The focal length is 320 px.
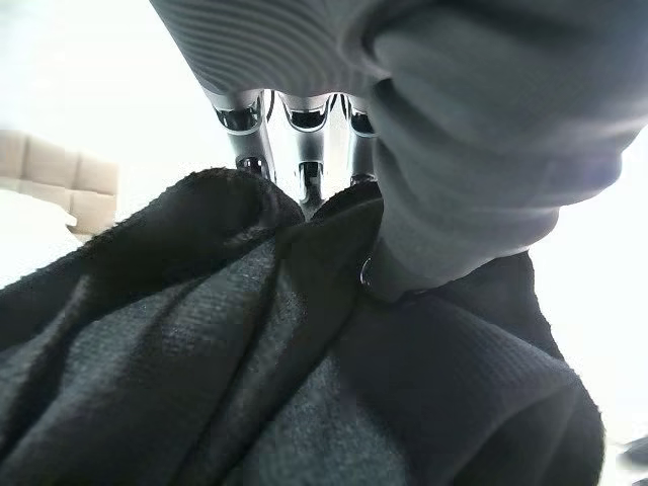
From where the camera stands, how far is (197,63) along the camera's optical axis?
6.6cm

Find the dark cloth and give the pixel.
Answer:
(254, 385)

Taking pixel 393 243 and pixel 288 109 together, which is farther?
pixel 288 109

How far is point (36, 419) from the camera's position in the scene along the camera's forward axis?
0.05m

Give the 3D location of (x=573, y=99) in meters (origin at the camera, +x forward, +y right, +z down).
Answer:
(0.040, 0.031, -0.021)

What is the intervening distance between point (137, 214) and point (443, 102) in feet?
0.20

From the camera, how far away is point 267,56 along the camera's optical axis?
61 millimetres

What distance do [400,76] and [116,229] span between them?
60 mm

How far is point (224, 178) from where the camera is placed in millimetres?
73

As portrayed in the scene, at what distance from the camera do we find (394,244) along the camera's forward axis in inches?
2.68

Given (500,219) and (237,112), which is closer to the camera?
(500,219)

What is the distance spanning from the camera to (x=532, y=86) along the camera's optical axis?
0.134 ft

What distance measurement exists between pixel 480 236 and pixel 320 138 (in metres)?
0.10

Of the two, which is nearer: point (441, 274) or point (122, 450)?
point (122, 450)

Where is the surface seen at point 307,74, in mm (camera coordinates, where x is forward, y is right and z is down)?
(63, -4, -37)

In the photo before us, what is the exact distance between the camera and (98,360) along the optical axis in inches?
2.12

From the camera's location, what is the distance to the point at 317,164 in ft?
0.48
